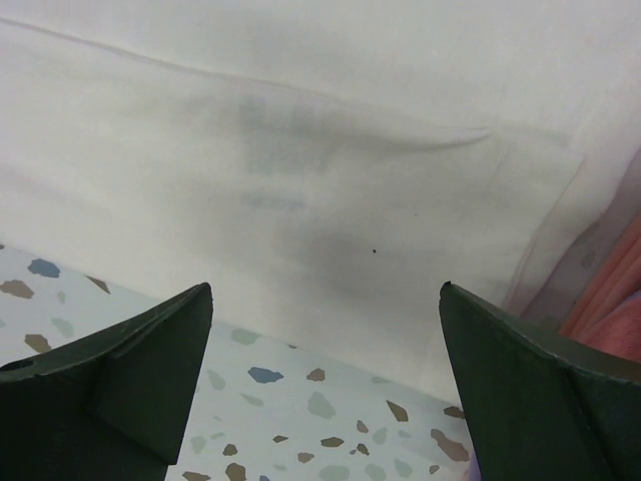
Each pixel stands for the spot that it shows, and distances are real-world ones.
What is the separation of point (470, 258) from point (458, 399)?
0.274ft

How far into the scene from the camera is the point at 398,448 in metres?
0.232

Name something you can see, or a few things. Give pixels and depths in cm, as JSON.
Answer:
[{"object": "white cloth", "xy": [301, 150], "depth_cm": 17.2}]

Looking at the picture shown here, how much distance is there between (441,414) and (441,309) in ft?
0.325

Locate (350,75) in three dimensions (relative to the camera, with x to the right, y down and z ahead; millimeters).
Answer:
(9, -69, 158)

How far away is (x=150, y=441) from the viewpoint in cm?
9.8

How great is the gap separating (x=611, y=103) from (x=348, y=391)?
181 millimetres

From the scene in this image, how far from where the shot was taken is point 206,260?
0.199 m

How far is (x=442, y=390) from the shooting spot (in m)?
0.211

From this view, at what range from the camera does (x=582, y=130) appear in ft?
0.507

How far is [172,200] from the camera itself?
188 mm

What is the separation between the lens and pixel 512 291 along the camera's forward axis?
184mm

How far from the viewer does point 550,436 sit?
2.98 inches

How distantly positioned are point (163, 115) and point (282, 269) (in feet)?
0.289

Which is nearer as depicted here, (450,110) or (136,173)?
(450,110)

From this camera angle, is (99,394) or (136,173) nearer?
(99,394)

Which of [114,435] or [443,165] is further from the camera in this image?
[443,165]

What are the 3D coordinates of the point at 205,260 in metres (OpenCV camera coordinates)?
(-0.062, 0.007, 0.199)
